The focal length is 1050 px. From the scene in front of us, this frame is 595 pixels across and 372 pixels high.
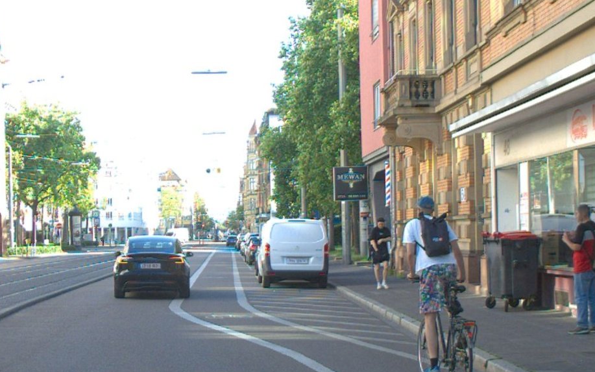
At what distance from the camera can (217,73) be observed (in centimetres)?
4860

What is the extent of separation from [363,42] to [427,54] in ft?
35.6

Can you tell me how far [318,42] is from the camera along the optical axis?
51.1m

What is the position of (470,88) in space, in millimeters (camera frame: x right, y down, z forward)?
(3801, -2042, 23664)

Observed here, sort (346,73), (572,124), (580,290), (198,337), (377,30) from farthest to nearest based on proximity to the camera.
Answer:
(346,73) > (377,30) > (572,124) > (198,337) > (580,290)

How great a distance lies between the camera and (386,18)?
35.5 meters

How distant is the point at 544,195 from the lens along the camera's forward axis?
65.3ft

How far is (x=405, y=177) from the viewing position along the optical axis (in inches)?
1360

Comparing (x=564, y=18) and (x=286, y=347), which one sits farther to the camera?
(x=564, y=18)

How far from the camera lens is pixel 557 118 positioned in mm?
18339

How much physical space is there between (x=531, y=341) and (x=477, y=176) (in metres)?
10.6

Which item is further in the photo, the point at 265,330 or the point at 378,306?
the point at 378,306

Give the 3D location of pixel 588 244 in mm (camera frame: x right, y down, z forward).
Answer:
(3972, 775, 14794)

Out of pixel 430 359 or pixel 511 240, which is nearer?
pixel 430 359

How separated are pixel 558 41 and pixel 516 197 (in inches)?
209

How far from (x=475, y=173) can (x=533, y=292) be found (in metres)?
6.25

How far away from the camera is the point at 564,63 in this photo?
702 inches

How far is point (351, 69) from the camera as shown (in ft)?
164

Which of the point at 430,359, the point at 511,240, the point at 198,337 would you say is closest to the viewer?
the point at 430,359

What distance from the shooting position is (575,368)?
1155cm

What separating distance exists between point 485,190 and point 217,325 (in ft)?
24.8

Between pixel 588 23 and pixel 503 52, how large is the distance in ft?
18.5

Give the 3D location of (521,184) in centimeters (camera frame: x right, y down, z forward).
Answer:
(423, -1, 2040)
